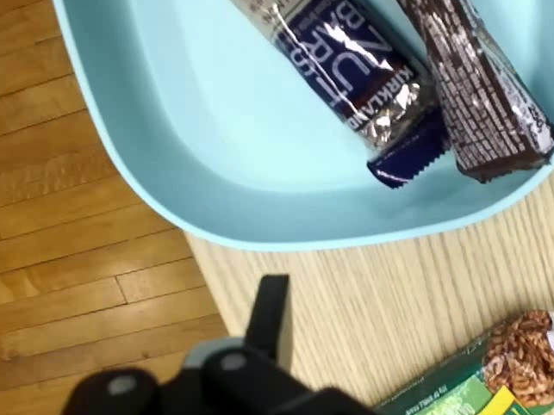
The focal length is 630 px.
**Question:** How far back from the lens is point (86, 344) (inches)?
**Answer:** 52.6

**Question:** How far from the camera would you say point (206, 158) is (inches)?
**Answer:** 11.2

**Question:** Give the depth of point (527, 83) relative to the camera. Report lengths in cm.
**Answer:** 23.8

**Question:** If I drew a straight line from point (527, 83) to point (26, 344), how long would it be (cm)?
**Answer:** 133.0

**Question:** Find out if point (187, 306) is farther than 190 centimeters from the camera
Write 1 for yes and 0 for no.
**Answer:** 0

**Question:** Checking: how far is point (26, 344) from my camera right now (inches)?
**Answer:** 53.9

